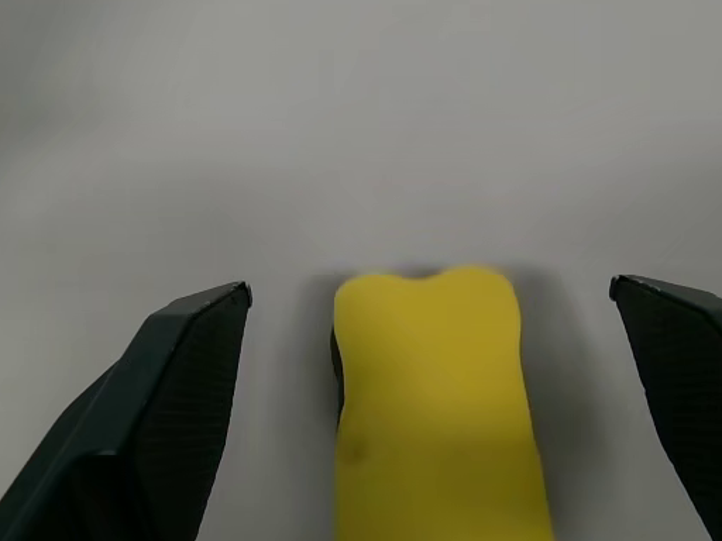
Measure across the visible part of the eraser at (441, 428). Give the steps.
Physical size ≈ 3.4 cm
Endpoints: (338, 429), (532, 428)
Size in the image = √((532 − 338)² + (429 − 428)²) = 194 px
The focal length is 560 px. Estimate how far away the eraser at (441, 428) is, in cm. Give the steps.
Depth = focal length × physical size / size in the image = 560 × 3.4 / 194 = 9.8 cm
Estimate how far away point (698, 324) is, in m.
0.076
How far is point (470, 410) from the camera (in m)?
0.097
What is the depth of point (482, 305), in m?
0.108
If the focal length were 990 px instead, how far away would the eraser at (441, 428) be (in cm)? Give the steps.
Depth = focal length × physical size / size in the image = 990 × 3.4 / 194 = 17.4 cm
